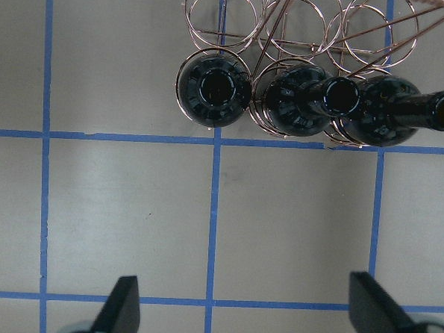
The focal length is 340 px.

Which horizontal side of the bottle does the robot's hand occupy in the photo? left
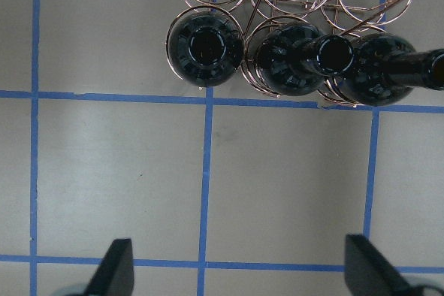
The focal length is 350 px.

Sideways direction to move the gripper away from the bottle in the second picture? left
